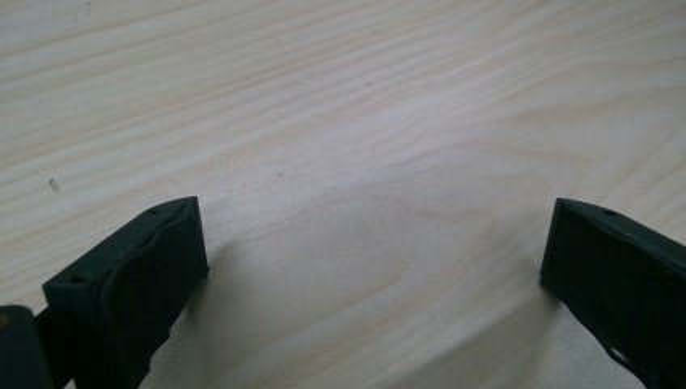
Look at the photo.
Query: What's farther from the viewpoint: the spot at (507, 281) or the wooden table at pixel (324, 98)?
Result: Out of the spot at (507, 281) and the wooden table at pixel (324, 98), the one further from the camera is the wooden table at pixel (324, 98).
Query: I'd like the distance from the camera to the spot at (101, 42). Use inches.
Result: The spot at (101, 42) lies at roughly 5.4 in from the camera.
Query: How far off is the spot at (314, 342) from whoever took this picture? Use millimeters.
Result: The spot at (314, 342) sits 89 mm from the camera.
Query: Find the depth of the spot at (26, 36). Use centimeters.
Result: The z-distance from the camera to the spot at (26, 36) is 13.9 cm.
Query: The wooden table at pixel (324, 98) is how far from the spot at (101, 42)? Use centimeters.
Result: distance from the spot at (101, 42) to the wooden table at pixel (324, 98) is roughly 9.3 cm
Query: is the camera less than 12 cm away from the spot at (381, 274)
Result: Yes.
